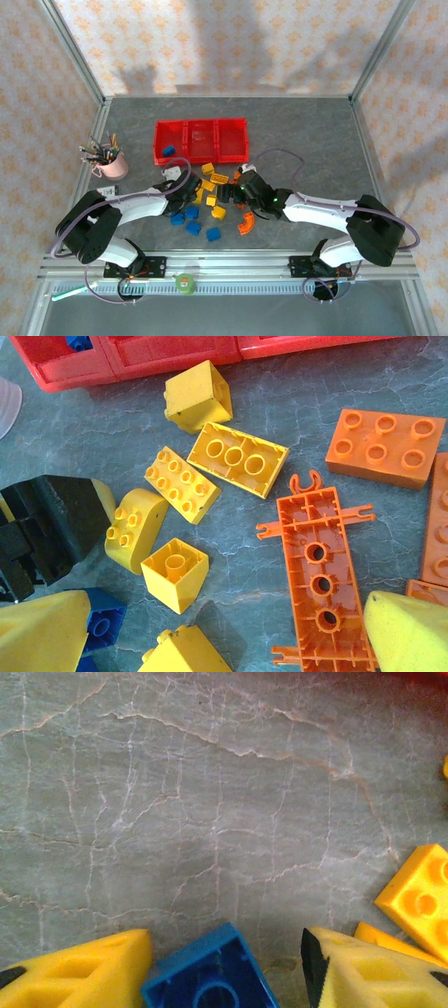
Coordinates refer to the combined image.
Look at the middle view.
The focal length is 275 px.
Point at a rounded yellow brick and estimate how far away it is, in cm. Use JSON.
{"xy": [132, 528], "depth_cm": 20.4}
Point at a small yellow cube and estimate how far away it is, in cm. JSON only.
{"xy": [175, 571], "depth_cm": 17.3}
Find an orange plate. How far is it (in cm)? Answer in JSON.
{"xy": [384, 447], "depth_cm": 13.3}
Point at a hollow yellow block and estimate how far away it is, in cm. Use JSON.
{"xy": [236, 459], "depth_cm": 17.9}
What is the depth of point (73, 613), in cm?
8.4
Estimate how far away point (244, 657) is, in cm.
16.4
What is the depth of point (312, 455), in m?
0.173
